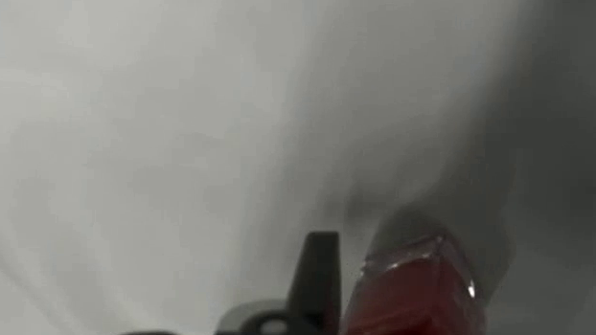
Question: Need the closer of point (40, 299) and point (236, 152) to the camera.
Answer: I'd say point (236, 152).

Question: At what distance from the camera does point (427, 3) appear, in meters?
Answer: I'd estimate 0.167 m.

Question: Between point (247, 188) and point (573, 111), what's closest to the camera?
Answer: Point (573, 111) is closer to the camera.

Question: Find out if point (170, 130) is farther than 0.44 m from the camera
Answer: no

Question: If I'm looking through this camera, how far away is point (74, 107), in meters?
Answer: 0.198 m from the camera.

